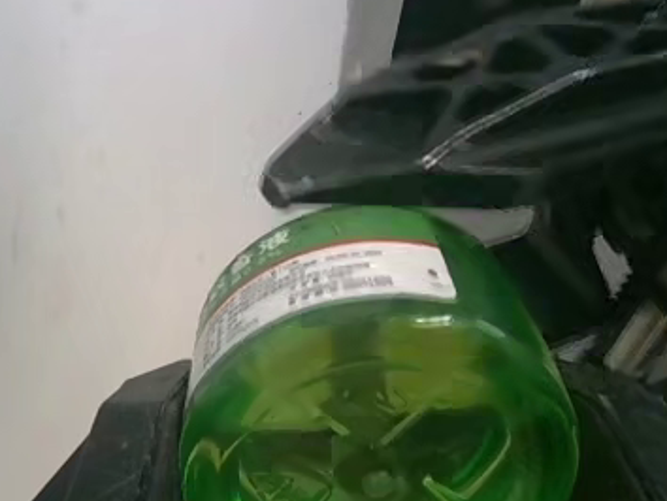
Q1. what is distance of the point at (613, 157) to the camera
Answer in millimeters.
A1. 93 mm

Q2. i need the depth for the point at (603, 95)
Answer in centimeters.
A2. 9.3 cm

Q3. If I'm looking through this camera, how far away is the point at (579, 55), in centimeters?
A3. 9.9 cm

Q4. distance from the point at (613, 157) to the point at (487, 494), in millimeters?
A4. 44 mm

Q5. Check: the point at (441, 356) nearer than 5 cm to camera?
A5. No

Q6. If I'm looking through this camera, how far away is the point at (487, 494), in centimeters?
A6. 7.8 cm

